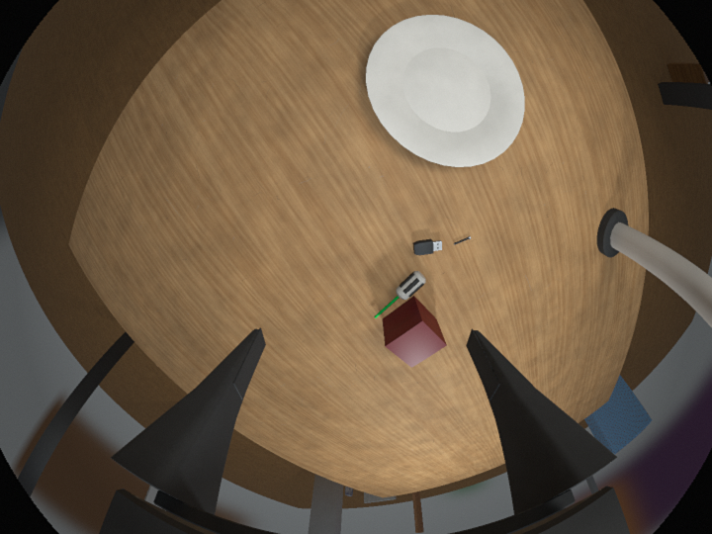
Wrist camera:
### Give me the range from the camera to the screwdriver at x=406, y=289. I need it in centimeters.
31.2 cm

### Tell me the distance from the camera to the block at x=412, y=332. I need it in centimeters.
29.5 cm

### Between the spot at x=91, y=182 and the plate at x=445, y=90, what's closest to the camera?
the plate at x=445, y=90

